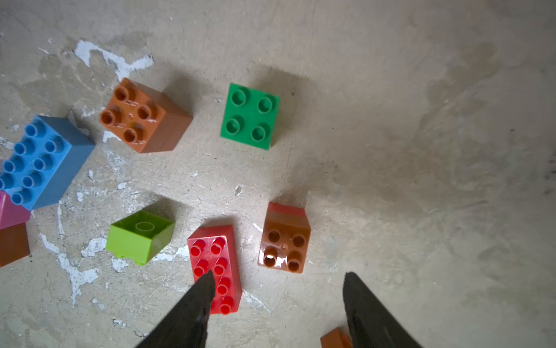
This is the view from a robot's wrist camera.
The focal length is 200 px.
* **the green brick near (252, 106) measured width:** 32 mm
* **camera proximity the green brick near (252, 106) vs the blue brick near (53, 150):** The green brick
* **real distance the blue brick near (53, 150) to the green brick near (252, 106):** 153 mm
